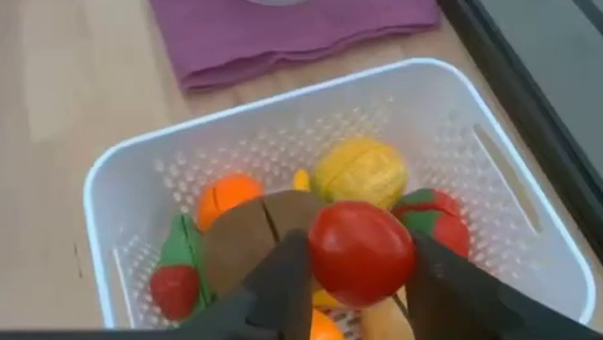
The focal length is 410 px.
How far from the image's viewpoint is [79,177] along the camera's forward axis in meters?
0.276

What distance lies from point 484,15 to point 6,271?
15.08 inches

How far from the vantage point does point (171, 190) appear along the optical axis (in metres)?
0.228

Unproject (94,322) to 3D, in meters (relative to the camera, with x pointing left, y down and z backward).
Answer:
(0.120, 0.089, -0.237)

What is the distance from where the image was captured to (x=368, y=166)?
0.764 feet

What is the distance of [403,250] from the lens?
0.092m

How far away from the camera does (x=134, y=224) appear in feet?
0.688

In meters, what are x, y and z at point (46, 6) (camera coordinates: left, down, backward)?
(0.205, -0.131, -0.341)

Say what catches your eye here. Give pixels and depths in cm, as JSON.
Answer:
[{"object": "strawberry", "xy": [175, 290], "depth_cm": 19.3}, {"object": "yellow lemon", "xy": [357, 171], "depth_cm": 23.3}, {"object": "round red fruit", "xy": [362, 249], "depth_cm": 9.6}, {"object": "tupperware", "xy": [518, 238], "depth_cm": 21.1}]

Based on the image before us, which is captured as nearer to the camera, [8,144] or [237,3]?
[8,144]

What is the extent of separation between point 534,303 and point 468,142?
17.5 cm

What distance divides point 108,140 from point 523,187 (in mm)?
262

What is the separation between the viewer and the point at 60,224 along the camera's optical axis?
0.262 metres

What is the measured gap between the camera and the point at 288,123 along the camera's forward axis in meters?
0.223

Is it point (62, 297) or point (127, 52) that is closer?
point (62, 297)

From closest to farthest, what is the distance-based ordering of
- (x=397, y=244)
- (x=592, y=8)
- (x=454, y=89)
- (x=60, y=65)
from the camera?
(x=397, y=244) < (x=454, y=89) < (x=60, y=65) < (x=592, y=8)

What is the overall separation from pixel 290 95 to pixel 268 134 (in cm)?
2.9

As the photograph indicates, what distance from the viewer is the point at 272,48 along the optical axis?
317mm
